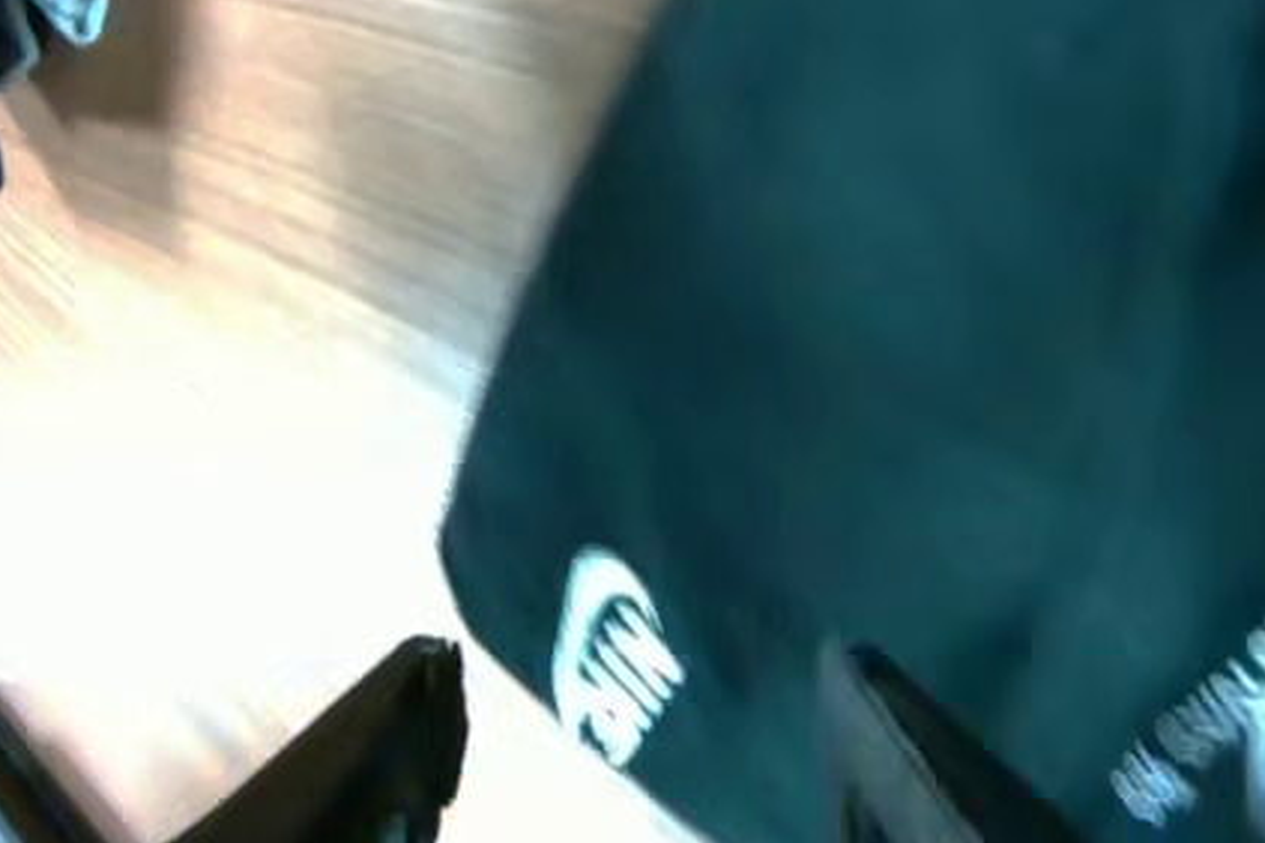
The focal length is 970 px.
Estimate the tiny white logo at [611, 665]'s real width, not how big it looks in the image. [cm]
Looks like 2.5 centimetres.
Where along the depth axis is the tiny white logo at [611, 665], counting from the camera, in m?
Around 0.176 metres.
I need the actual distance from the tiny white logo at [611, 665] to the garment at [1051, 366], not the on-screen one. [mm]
About 93 millimetres.
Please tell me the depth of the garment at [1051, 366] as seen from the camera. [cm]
The garment at [1051, 366] sits about 13.8 centimetres away.
